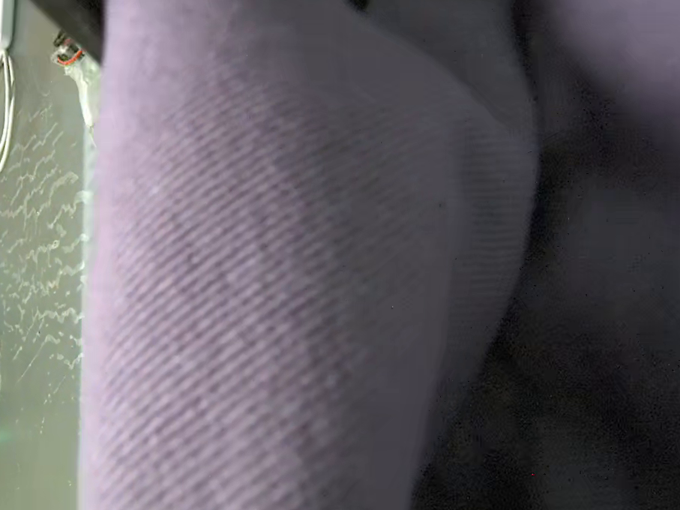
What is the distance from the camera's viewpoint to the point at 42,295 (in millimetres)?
307

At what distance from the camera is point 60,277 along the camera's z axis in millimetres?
286

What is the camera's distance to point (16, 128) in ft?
1.256

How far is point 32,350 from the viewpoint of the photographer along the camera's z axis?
310 mm

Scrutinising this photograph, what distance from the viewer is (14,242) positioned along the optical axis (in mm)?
361
